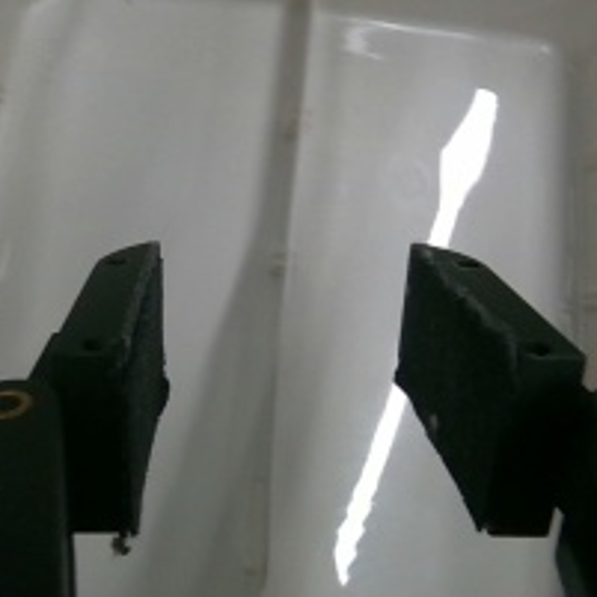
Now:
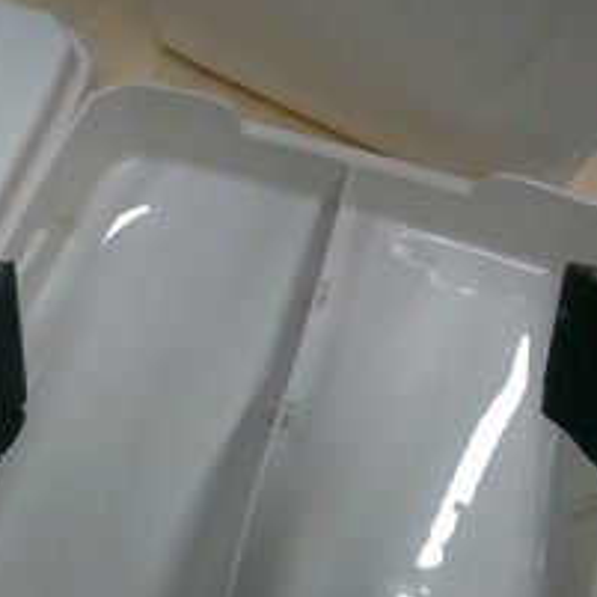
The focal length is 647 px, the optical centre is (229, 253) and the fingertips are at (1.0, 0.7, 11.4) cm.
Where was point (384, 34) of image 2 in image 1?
out of view
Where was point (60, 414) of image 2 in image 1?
[45, 305]
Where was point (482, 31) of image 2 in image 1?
out of view
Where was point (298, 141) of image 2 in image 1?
out of view
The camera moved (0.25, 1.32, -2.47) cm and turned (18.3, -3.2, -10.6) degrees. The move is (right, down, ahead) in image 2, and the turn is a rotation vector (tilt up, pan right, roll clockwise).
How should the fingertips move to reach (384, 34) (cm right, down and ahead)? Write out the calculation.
Same point in image 1: out of view, so can't triangulate
Depth by eye ≈ 18.4 cm
Right of the camera = (x - centre x) · depth / focal length = (384 - 229) · 18.4 / 647 = 4.4 cm
Down from the camera = (y - centre y) · depth / focal length = (34 - 253) · 18.4 / 647 = -6.2 cm
From the fingertips = (right, down, depth) - fingertips = (4.4, -6.2, 18.4) - (1.0, 0.7, 11.4) = (3.4, -6.9, 7.0) cm
Is that point where the fingertips would close? no
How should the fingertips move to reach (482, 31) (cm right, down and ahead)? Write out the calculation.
Same point in image 1: out of view, so can't triangulate
Depth by eye ≈ 16.6 cm
Right of the camera = (x - centre x) · depth / focal length = (482 - 229) · 16.6 / 647 = 6.5 cm
Down from the camera = (y - centre y) · depth / focal length = (31 - 253) · 16.6 / 647 = -5.7 cm
From the fingertips = (right, down, depth) - fingertips = (6.5, -5.7, 16.6) - (1.0, 0.7, 11.4) = (5.5, -6.4, 5.2) cm
Is that point where the fingertips would close? no
